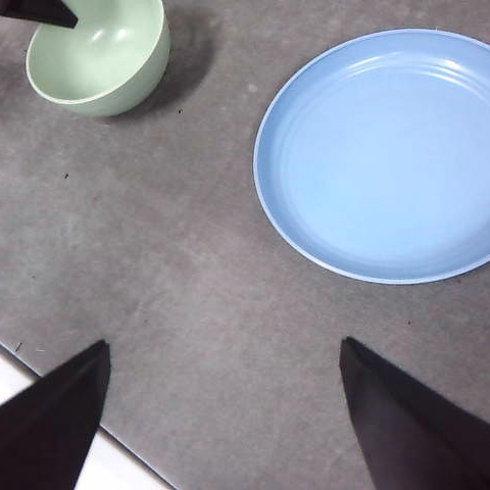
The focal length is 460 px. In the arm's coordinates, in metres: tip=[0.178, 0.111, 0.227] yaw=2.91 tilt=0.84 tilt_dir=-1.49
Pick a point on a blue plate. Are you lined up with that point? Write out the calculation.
Blue plate: pixel (399, 153)
Spot straight below the gripper: (325, 412)
Offset right in the picture ≈ 0.070 m
Offset up in the picture ≈ 0.181 m
Picture right, in the arm's axes = (cos(yaw), sin(yaw)) = (cos(2.91), sin(2.91)) = (-0.973, 0.230)
Picture up, in the arm's axes = (-sin(yaw), cos(yaw)) = (-0.230, -0.973)
Move = offset right · picture right + offset up · picture up = 0.070 · (-0.973, 0.230) + 0.181 · (-0.230, -0.973) = (-0.110, -0.160) m
Goal = tip + move = (0.178, 0.111) + (-0.110, -0.160) = (0.068, -0.049) m
Length of the move = √((-0.110)² + (-0.160)²) = 0.194 m
Lined up (within 0.02 m)? 0.194 ≥ 0.02, so no
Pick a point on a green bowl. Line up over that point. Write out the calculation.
Green bowl: pixel (99, 57)
Spot straight below the gripper: (325, 412)
Offset right in the picture ≈ -0.184 m
Offset up in the picture ≈ 0.322 m
Picture right, in the arm's axes = (cos(yaw), sin(yaw)) = (cos(2.91), sin(2.91)) = (-0.973, 0.230)
Picture up, in the arm's axes = (-sin(yaw), cos(yaw)) = (-0.230, -0.973)
Move = offset right · picture right + offset up · picture up = -0.184 · (-0.973, 0.230) + 0.322 · (-0.230, -0.973) = (0.105, -0.356) m
Goal = tip + move = (0.178, 0.111) + (0.105, -0.356) = (0.283, -0.245) m
Length of the move = √(0.105² + (-0.356)²) = 0.371 m
Already lined up (within 0.02 m)? 0.371 ≥ 0.02, so no
